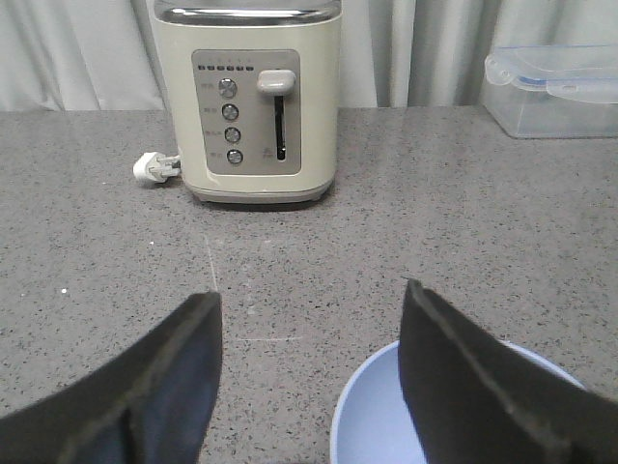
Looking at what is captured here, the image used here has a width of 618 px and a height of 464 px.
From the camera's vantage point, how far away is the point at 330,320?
342mm

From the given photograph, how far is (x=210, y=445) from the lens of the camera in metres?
0.269

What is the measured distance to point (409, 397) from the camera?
0.109m

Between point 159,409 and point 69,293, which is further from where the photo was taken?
point 69,293

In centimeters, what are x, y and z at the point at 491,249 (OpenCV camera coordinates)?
(15.6, 3.4, 40.7)

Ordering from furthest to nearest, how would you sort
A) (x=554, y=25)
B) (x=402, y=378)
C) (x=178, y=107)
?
(x=554, y=25) → (x=178, y=107) → (x=402, y=378)

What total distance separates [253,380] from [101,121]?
0.459 meters

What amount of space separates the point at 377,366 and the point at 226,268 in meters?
0.177

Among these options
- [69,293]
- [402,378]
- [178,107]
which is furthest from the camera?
[178,107]

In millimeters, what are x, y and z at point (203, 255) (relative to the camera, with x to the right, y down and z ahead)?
(-90, 38, 401)

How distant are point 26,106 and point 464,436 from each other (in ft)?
2.388

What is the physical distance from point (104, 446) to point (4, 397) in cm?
29.3

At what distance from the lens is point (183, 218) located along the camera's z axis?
445 mm

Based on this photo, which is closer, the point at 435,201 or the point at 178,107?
the point at 178,107

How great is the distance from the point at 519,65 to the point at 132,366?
0.598m

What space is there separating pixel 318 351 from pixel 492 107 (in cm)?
43.5

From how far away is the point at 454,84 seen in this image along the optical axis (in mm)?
662

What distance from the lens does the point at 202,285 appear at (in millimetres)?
372

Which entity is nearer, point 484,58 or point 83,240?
point 83,240

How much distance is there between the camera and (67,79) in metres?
0.635

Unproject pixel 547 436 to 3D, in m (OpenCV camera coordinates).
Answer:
(0.031, 0.030, 0.063)

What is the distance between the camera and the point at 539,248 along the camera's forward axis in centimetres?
40.8

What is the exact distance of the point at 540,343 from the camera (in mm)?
325
